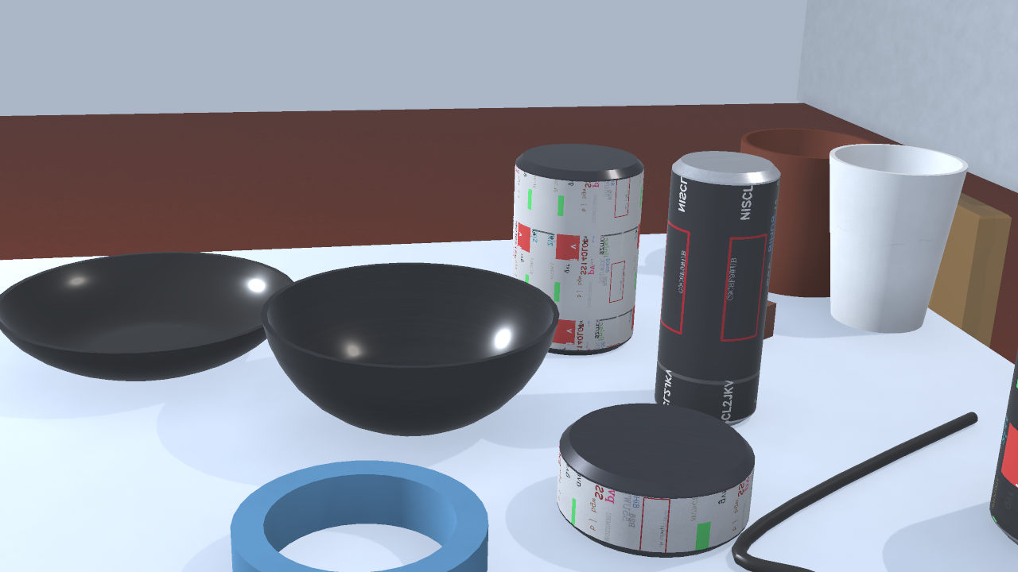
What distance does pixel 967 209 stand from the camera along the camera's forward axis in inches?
74.80

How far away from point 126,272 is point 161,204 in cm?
314.8

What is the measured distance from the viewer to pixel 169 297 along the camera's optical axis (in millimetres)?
759

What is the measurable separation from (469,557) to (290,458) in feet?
0.498

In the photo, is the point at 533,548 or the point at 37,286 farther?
the point at 37,286

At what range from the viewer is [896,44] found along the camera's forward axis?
488.5 centimetres

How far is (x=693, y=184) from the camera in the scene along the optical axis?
599 millimetres

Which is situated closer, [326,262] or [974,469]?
[974,469]

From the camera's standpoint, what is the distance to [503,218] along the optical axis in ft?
12.341

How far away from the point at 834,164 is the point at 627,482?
329 mm

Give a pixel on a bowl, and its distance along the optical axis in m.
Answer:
(409, 334), 0.695 m

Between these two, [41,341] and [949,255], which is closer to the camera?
[41,341]

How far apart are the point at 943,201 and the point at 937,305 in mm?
1320

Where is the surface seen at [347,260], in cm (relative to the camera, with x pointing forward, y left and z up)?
(87.3, 11.3, 1.8)

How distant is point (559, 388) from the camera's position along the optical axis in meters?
0.678

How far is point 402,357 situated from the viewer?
0.688 metres

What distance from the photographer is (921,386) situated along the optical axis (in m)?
0.696

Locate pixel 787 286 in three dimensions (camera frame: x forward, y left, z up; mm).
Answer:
(829, -185, 0)
